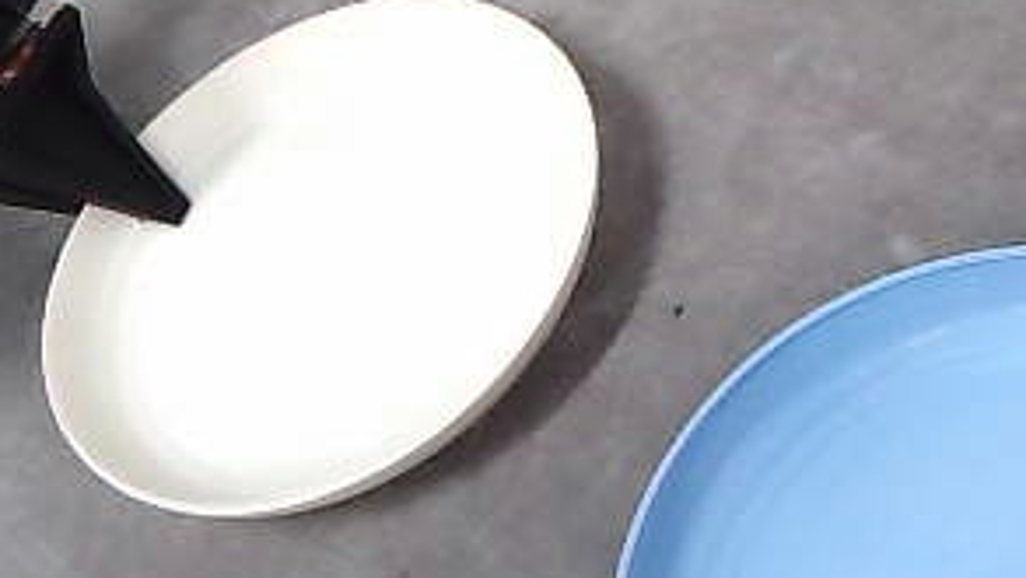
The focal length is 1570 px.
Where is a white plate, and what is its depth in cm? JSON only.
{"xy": [257, 355], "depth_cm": 50.0}
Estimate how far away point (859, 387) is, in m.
0.409
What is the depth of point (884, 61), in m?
0.484
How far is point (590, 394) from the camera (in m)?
0.452
